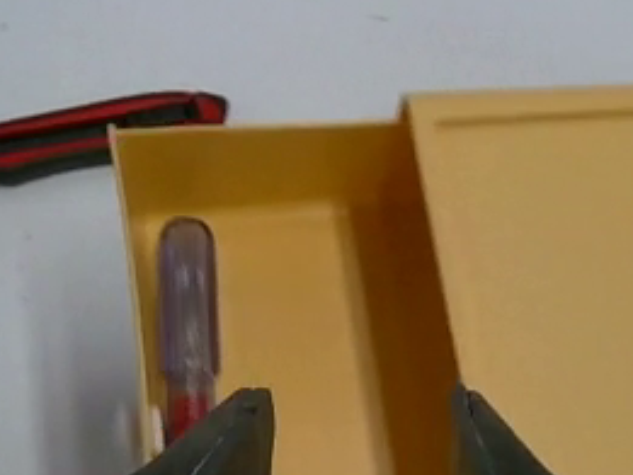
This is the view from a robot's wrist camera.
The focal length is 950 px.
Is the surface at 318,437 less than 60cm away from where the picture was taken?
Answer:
Yes.
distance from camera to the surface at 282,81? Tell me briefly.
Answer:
Its depth is about 57.3cm.
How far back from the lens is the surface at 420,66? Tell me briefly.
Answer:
58.8cm, roughly.
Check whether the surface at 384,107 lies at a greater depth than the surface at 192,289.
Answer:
Yes.
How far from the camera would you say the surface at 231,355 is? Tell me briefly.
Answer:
Approximately 33.7cm.
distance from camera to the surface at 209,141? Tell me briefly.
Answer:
It's roughly 32.3cm from the lens.
